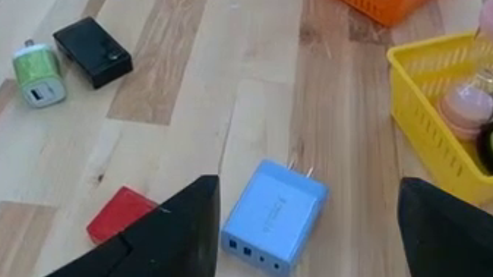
Centering the claw on the light-blue block @ (272, 217) means moving it 6 millimeters to the left and 93 millimeters down.
Relative to the end effector, the yellow basket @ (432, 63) falls on the right.
The planar move that aligns the end effector with the red block @ (129, 205) is 91 millimeters to the left and 93 millimeters down.
The camera sees the red block @ (129, 205) at a depth of 281 millimeters.
The range from the camera to the light-blue block @ (272, 217) is 270 millimeters.
From the viewpoint of this photo, the yellow basket is 346 millimeters away.
